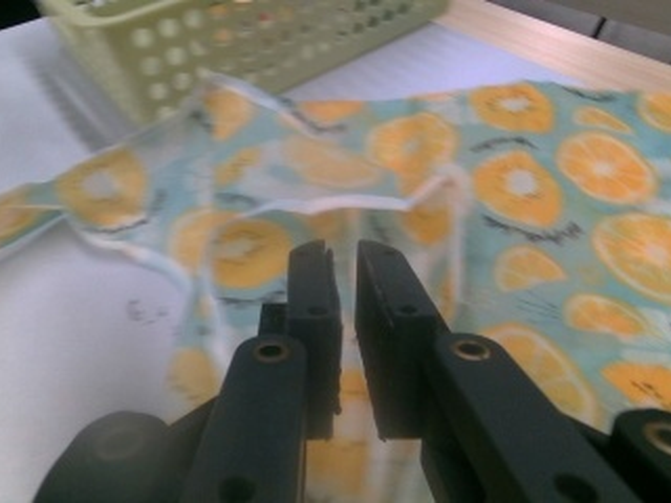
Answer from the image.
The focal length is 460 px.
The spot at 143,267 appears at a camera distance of 211 millimetres.
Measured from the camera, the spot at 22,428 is 162 millimetres away.
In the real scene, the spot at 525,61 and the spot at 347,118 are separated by 150 millimetres, point to point.
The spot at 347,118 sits 263 millimetres from the camera.
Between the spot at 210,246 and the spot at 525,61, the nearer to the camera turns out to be the spot at 210,246.
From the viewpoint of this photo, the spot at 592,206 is 215 millimetres away.
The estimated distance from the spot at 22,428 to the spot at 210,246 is 102 millimetres.
